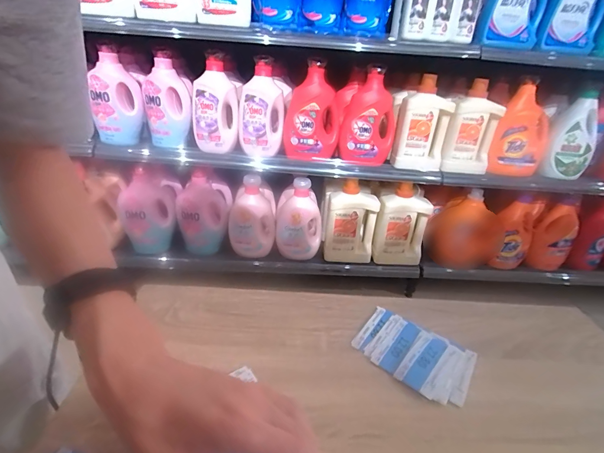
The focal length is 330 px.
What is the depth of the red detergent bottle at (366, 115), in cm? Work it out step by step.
Edge pixels: (375, 65), (361, 164)
True size ≈ 34.8 cm
Size in pixels = √((375 - 361)² + (164 - 65)²) = 100 px
Distance from the camera = focal length · true size / size in pixels = 330 · 34.8 / 100 = 114.8 cm
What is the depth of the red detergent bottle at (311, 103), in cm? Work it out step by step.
Edge pixels: (311, 58), (311, 160)
True size ≈ 35.0 cm
Size in pixels = 160 - 58 = 102 px
Distance from the camera = focal length · true size / size in pixels = 330 · 35.0 / 102 = 113.2 cm
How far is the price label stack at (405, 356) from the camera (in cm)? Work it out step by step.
Edge pixels: (356, 334), (468, 389)
True size ≈ 14.0 cm
Size in pixels = √((468 - 356)² + (389 - 334)²) = 125 px
Distance from the camera = focal length · true size / size in pixels = 330 · 14.0 / 125 = 37.0 cm
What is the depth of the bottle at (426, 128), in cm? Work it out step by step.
Edge pixels: (435, 74), (410, 169)
True size ≈ 34.5 cm
Size in pixels = √((435 - 410)² + (169 - 74)²) = 98 px
Distance from the camera = focal length · true size / size in pixels = 330 · 34.5 / 98 = 116.2 cm
